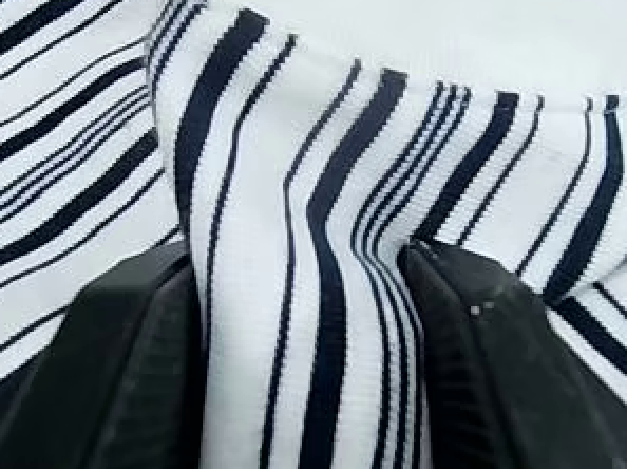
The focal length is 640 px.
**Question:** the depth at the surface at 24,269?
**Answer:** I'd estimate 9.4 centimeters.

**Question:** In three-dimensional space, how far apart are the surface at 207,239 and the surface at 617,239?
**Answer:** approx 6.4 centimeters

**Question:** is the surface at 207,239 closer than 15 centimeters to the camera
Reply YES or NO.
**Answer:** YES

